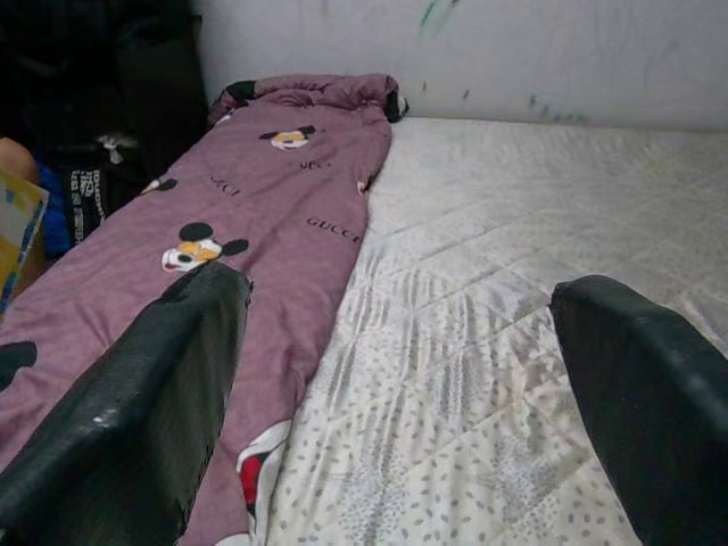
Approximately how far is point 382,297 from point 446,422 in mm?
223

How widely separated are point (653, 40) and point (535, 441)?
3.699 feet

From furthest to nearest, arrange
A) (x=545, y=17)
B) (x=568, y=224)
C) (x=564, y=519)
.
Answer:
1. (x=545, y=17)
2. (x=568, y=224)
3. (x=564, y=519)

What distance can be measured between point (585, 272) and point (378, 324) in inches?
13.47

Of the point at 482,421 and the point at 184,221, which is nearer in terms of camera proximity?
the point at 482,421

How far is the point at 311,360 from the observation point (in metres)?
0.551

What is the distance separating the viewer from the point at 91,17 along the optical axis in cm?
92.6

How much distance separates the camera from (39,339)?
0.586 metres

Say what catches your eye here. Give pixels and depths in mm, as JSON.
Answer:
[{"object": "blanket", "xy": [263, 216], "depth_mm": 818}]

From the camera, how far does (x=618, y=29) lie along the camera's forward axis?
1138mm

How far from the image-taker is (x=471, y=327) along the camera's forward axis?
2.039 ft

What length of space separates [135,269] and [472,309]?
1.668 feet

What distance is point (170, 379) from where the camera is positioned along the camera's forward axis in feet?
0.207

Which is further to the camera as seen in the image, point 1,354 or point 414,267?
point 414,267

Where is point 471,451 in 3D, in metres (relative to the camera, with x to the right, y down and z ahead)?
(0.109, 0.187, 0.472)

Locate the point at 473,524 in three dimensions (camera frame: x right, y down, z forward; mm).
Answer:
(97, 230, 413)

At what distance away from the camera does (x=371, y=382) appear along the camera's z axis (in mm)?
547

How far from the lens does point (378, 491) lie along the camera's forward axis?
0.441 meters
